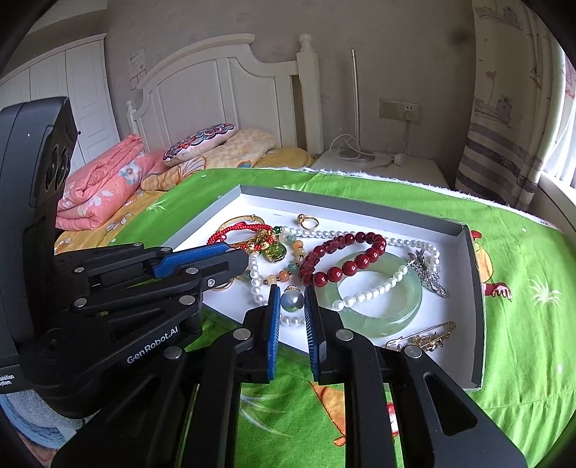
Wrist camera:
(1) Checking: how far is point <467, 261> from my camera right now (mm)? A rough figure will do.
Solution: 153 millimetres
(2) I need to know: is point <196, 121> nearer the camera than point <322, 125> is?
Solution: no
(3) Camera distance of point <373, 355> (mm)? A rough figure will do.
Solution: 62 millimetres
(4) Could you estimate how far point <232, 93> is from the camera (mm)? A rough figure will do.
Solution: 937 millimetres
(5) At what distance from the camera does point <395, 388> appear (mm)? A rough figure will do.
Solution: 57 millimetres
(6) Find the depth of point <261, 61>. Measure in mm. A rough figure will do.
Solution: 815 millimetres
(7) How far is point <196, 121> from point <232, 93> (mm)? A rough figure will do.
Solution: 321 millimetres
